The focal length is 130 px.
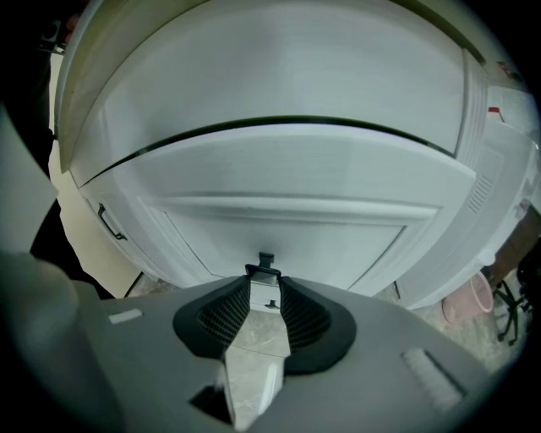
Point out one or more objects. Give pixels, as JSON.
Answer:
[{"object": "drawer", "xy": [279, 177]}, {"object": "small black handle", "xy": [265, 265]}]

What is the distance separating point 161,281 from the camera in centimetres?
61.6

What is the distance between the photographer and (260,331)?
44.7cm

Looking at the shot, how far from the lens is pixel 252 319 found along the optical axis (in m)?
0.493
